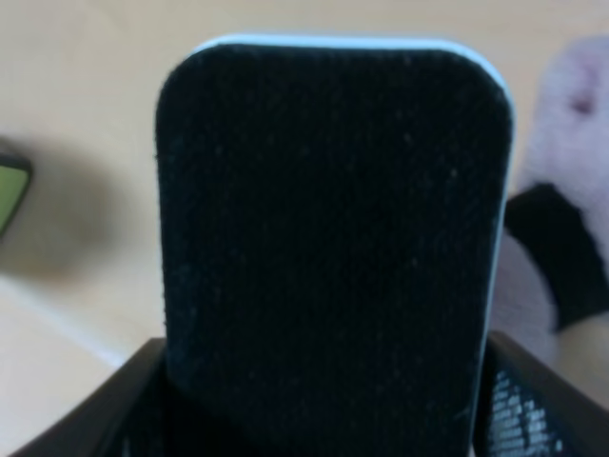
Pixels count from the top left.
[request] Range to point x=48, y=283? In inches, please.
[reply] 11.4 inches.
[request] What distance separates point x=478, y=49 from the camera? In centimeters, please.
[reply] 27.9 centimeters.
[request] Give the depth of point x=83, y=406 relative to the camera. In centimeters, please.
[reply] 9.2 centimeters.
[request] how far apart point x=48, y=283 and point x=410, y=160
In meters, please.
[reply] 0.246 meters.
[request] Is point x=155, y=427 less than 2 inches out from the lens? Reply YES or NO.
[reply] NO.
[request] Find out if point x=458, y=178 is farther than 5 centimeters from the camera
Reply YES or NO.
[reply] YES.
